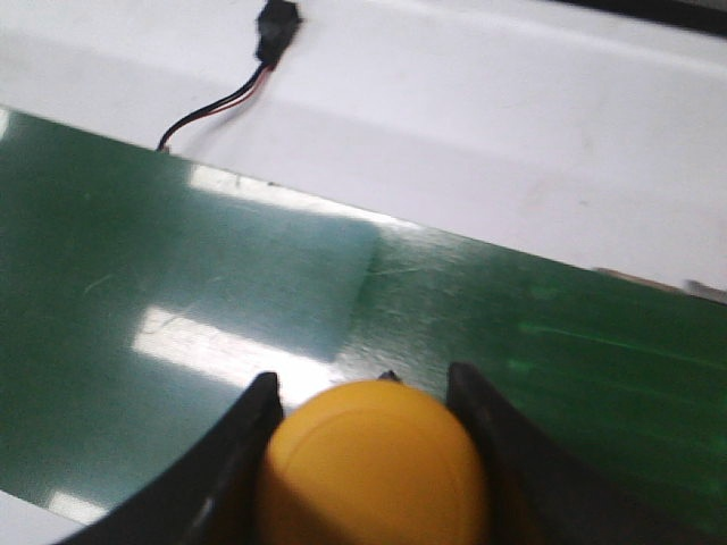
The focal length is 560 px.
the point at (650, 474) depth from viewpoint: 19.6cm
Euclidean distance the point at (74, 294) to the point at (650, 474): 22.9cm
how much farther the point at (531, 223) is than the point at (504, 352): 8.3cm
the point at (723, 379) range from camera: 20.1cm
range to the point at (368, 405): 9.1cm
the point at (74, 294) depth: 23.1cm
the point at (152, 336) distance from viewpoint: 22.4cm
Euclidean distance the point at (723, 379) to the point at (152, 336): 21.4cm
